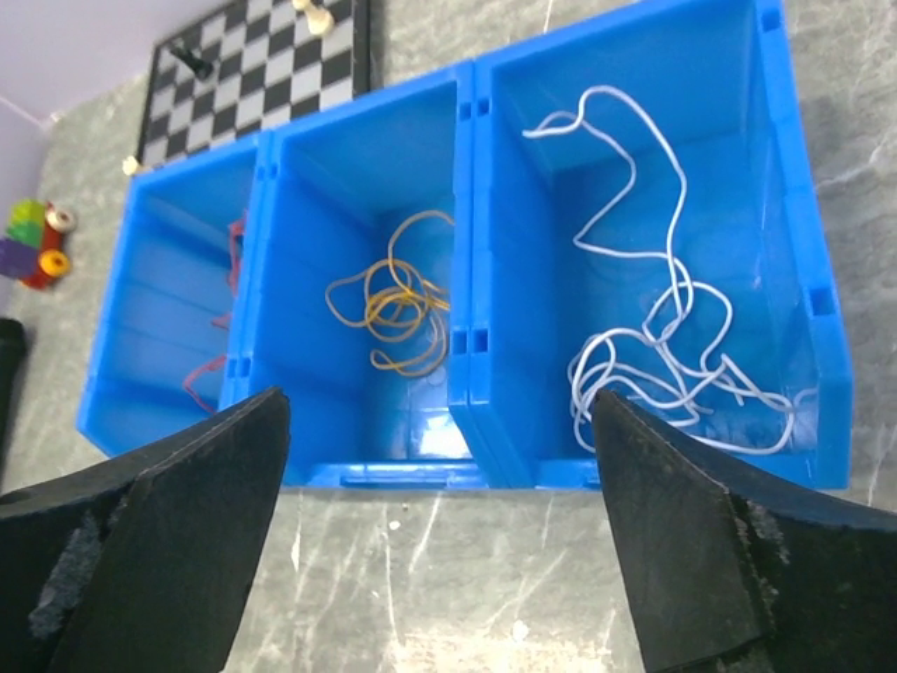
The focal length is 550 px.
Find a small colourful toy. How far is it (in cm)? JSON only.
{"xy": [32, 258], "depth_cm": 63.6}
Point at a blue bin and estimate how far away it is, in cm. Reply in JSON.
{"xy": [705, 63], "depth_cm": 29.5}
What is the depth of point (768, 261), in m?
0.292
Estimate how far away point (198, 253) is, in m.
0.477
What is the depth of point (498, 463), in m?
0.278
